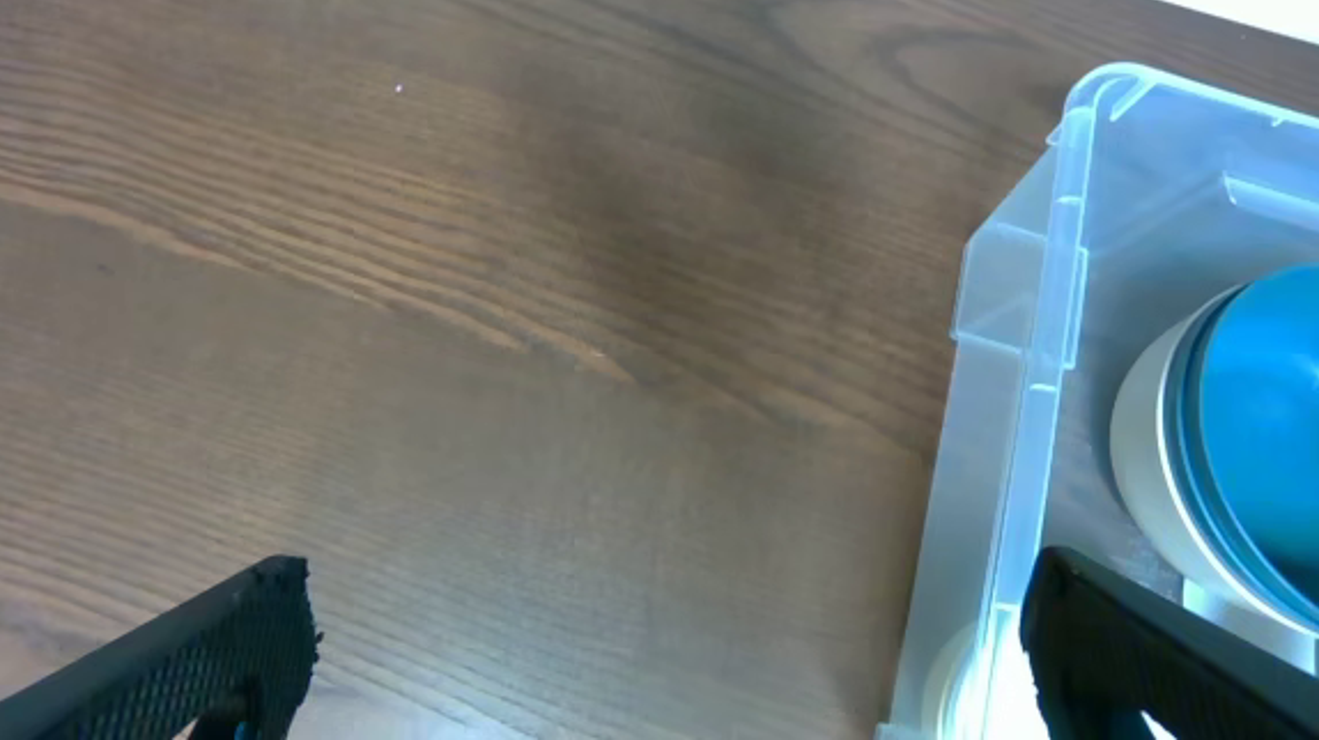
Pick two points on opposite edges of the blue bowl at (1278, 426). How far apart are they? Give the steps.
True span ≈ 14.5 cm
Opposite edges: (1279, 274), (1279, 607)
Apparent span = 607 − 274 = 333 px
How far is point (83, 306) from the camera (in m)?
0.385
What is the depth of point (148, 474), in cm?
36.5
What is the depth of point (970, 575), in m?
0.383
